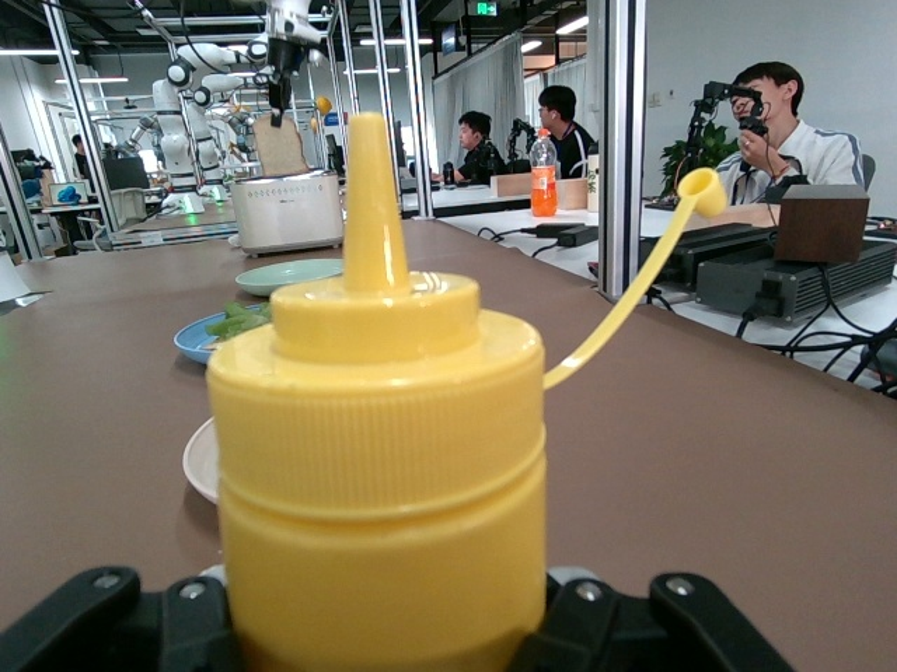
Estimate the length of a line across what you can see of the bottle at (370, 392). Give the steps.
Real size ≈ 5.3 cm
Opposite edges: (209, 392), (543, 392)
Size in the image = 543 - 209 = 334 px
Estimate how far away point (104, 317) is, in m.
0.845
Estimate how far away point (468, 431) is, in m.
0.079
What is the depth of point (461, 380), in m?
0.077
